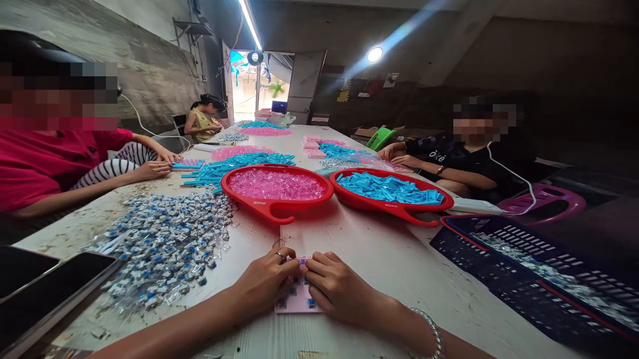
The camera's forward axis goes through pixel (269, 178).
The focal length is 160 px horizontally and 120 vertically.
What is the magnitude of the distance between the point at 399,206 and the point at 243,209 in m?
0.41

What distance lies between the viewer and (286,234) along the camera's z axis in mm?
393

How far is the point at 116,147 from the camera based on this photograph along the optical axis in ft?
2.52

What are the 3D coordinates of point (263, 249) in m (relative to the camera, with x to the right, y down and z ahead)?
(-0.014, 0.213, 0.350)

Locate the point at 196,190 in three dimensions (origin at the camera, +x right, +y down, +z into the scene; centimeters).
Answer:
(-25.4, 5.6, 54.7)

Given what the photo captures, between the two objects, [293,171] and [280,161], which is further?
[280,161]

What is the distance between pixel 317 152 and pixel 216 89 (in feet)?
9.71

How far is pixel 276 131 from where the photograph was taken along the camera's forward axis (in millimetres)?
1489

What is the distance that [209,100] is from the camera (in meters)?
1.54

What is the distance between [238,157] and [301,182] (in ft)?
1.14

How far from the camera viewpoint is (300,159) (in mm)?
918

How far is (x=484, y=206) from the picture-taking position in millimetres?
538

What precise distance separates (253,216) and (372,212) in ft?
1.27

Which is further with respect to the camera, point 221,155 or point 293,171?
point 221,155

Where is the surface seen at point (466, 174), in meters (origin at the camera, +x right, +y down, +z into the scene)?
(0.864, -0.022, 0.677)

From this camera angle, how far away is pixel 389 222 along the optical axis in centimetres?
46.5

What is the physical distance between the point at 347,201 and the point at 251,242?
32.5 centimetres

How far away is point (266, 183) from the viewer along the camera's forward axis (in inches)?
19.72

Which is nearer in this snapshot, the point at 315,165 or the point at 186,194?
the point at 186,194

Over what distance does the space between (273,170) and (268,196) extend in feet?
0.55

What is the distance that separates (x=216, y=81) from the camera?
2.75 meters
